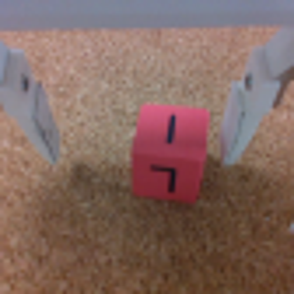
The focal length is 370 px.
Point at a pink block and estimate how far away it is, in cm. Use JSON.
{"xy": [169, 152], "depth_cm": 16.5}
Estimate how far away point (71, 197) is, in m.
0.193
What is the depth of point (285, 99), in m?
0.245
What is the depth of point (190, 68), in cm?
26.8
